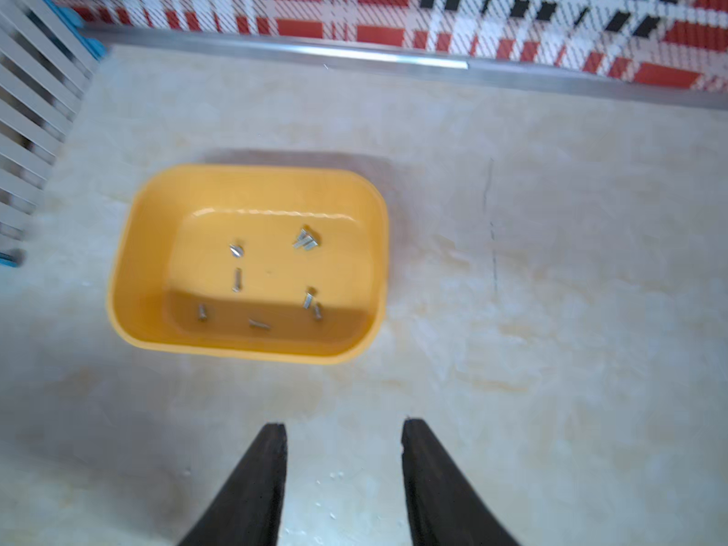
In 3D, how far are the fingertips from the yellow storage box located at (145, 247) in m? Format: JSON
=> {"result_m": 0.297}
